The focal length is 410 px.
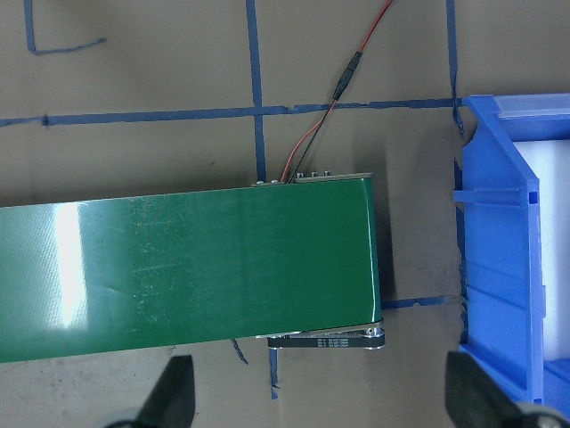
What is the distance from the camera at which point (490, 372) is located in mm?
443

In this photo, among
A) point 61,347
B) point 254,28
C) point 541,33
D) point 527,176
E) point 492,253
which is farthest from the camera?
point 541,33

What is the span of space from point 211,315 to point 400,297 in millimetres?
232

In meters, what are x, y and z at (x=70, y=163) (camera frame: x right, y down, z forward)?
(-0.241, -0.056, 0.461)

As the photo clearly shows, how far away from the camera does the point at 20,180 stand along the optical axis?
45.8 centimetres

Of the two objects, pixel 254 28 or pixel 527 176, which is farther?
pixel 254 28

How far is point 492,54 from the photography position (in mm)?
498

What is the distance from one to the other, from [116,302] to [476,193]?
390 mm

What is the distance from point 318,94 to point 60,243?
0.316 meters

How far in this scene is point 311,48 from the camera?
0.478 metres

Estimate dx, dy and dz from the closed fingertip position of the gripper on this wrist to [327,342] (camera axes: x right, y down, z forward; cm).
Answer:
(3.0, 7.7, 27.3)

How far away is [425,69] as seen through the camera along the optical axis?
0.491 metres

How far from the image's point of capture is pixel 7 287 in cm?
39.5

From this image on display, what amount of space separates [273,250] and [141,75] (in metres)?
0.248

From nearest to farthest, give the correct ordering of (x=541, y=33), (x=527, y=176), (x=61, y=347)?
1. (x=527, y=176)
2. (x=61, y=347)
3. (x=541, y=33)

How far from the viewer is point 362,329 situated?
42.5 cm

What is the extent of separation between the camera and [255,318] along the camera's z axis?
416 millimetres

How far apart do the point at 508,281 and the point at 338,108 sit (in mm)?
259

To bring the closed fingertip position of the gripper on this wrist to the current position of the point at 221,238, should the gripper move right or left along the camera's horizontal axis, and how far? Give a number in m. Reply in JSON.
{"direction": "left", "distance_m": 0.077}

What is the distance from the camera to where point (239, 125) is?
475 mm

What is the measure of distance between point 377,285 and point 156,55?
1.144ft

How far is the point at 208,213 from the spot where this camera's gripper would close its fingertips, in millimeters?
269

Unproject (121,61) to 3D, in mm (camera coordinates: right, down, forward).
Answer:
(-184, -169, 460)

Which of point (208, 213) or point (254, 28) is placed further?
point (254, 28)

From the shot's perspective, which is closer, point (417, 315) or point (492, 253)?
point (492, 253)

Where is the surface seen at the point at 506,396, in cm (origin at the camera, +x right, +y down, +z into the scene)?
(6.1, 5.0, 11.4)

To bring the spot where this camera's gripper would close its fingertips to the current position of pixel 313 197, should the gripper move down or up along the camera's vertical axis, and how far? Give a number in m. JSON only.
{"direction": "up", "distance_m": 0.074}
